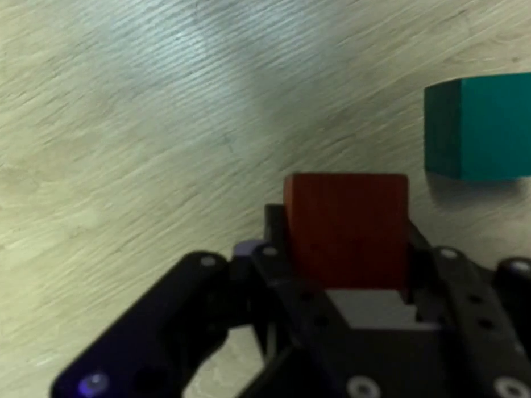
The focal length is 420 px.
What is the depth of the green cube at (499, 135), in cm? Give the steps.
Actual span ≈ 4.9 cm
Edges: (495, 75), (503, 178)
Apparent span = √((503 - 495)² + (178 - 75)²) = 103 px
Depth = focal length × actual span / apparent span = 420 × 4.9 / 103 = 20.0 cm
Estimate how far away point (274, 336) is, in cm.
10.5
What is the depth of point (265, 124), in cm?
25.0
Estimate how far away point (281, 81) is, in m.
0.245
